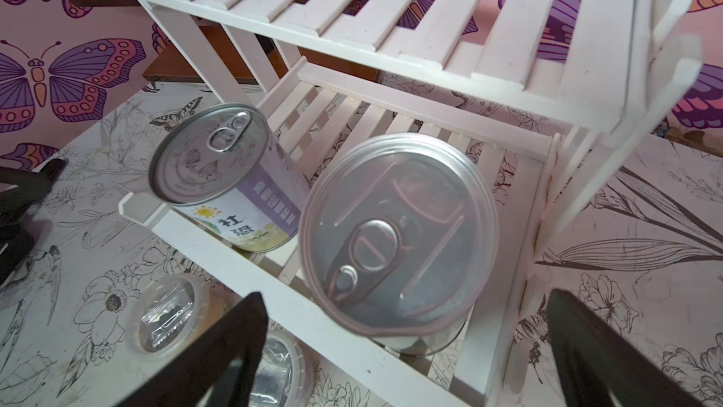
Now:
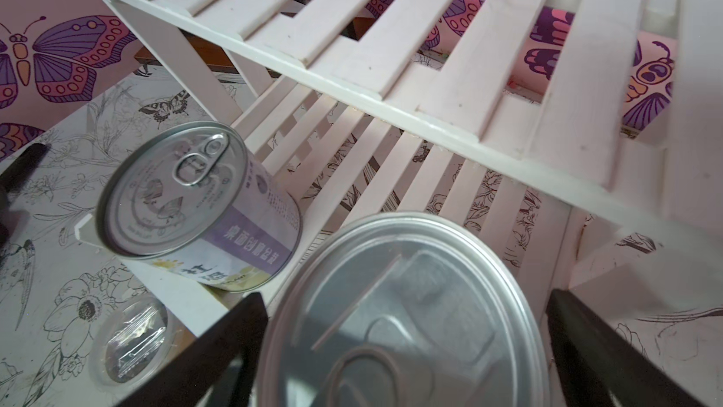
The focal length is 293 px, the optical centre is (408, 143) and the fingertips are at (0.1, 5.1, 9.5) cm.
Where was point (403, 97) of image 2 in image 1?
[390, 47]
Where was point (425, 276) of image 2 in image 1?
[412, 173]
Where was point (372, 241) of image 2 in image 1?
[372, 154]
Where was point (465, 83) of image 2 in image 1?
[432, 34]
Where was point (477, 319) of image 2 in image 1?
[451, 193]
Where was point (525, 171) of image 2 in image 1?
[473, 86]
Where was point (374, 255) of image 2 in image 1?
[375, 163]
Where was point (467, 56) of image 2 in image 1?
[434, 18]
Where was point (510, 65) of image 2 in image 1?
[464, 22]
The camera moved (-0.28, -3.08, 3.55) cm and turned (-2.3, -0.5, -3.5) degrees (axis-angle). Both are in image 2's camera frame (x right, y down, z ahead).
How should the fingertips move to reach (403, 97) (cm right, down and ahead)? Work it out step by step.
Same point in image 1: (390, 47)
Lens distortion: small, but non-square pixels can throw off triangulation
Depth ~ 9.0 cm
Right of the camera = (x - centre x) * depth / focal length = (403 - 408) * 9.0 / 293 = -0.2 cm
Down from the camera = (y - centre y) * depth / focal length = (97 - 143) * 9.0 / 293 = -1.4 cm
From the fingertips = (right, down, depth) - fingertips = (-0.2, -1.4, 9.0) - (0.1, 5.1, 9.5) = (-0.3, -6.5, -0.5) cm
Is that point where the fingertips would close? no
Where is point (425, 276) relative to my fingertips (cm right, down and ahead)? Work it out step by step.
Same point in image 1: (412, 173)
Lens distortion: small
With the camera's turn undone = (412, 173) rotated by (2.3, 0.5, 3.5) degrees = (413, 161)
Shift in y = 161 - 276 = -115 px
Pixels from centre = 161 - 143 = 18 px
Depth = (focal length * move down - pixels from centre * move ahead) / shift = (293 * (-3.08) - 18 * 3.55) / (-115) = (-902.44 - 63.9) / (-115) = -966.34 / (-115) = 8.4 cm
Right of the camera ~ 0.5 cm
Down from the camera ~ 3.5 cm
From the fingertips = (right, down, depth) - fingertips = (0.5, 3.5, 8.4) - (0.1, 5.1, 9.5) = (0.4, -1.6, -1.1) cm
Is that point where the fingertips would close? no
